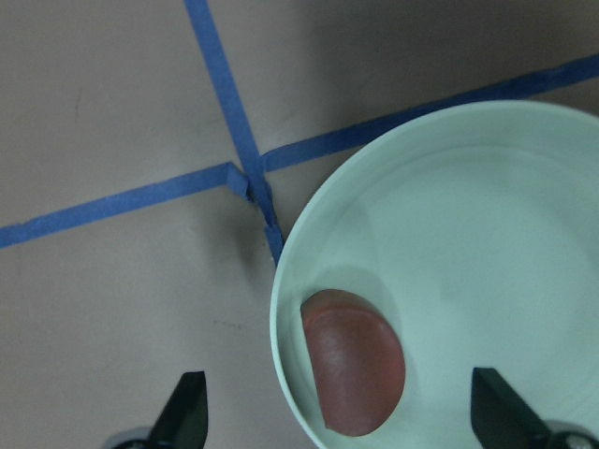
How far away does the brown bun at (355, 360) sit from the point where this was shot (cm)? 18.1 cm.
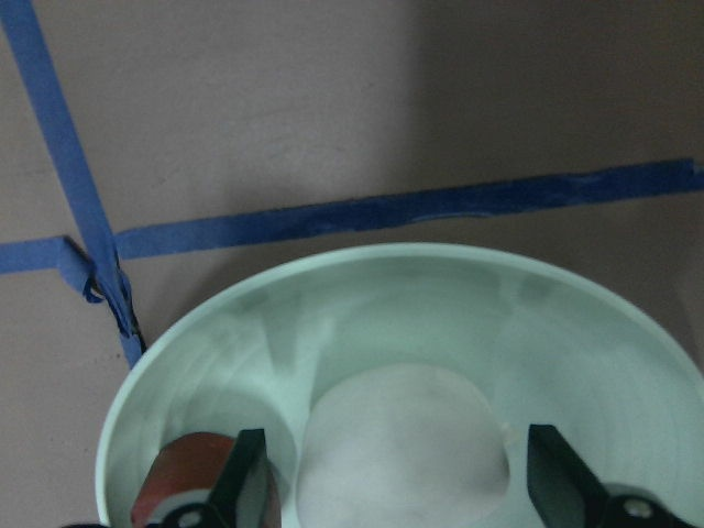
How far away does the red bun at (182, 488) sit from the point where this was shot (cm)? 15.2 cm.
